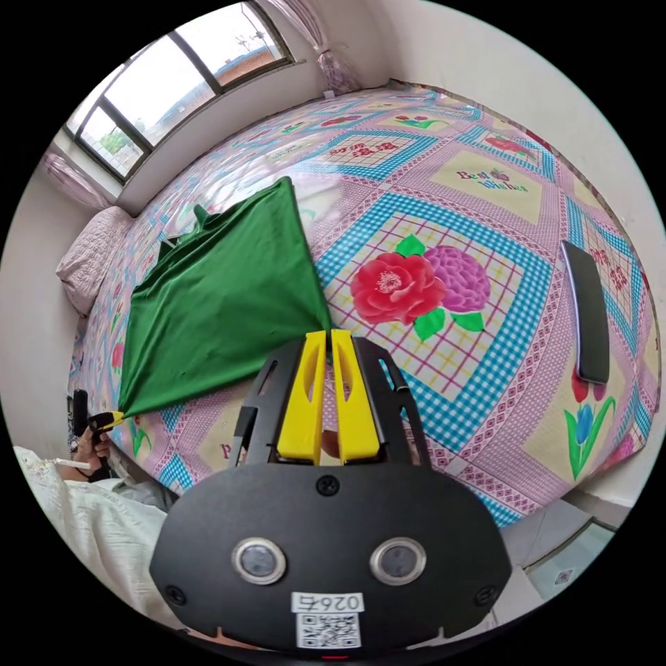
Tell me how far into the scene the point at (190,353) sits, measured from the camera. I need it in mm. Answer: 330 millimeters.
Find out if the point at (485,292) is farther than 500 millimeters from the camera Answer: No.
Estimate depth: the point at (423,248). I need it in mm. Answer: 255 millimeters.
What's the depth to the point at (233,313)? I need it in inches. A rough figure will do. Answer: 12 inches.
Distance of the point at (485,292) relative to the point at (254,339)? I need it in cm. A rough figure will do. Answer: 34 centimeters.
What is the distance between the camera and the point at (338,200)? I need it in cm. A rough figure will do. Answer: 34 centimeters.
